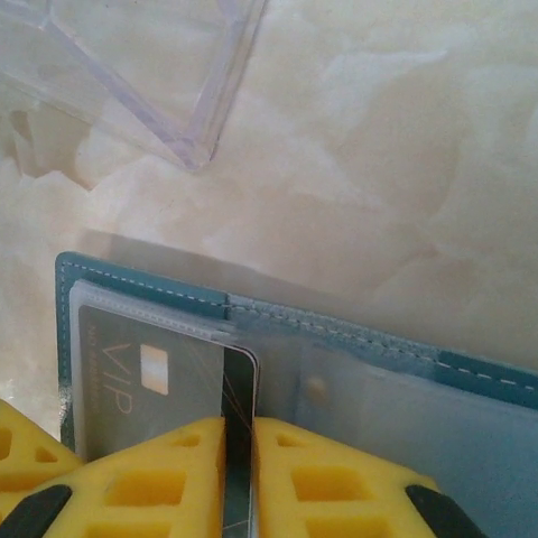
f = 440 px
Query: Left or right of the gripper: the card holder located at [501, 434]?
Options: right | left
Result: right
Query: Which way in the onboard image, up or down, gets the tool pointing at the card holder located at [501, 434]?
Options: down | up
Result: up
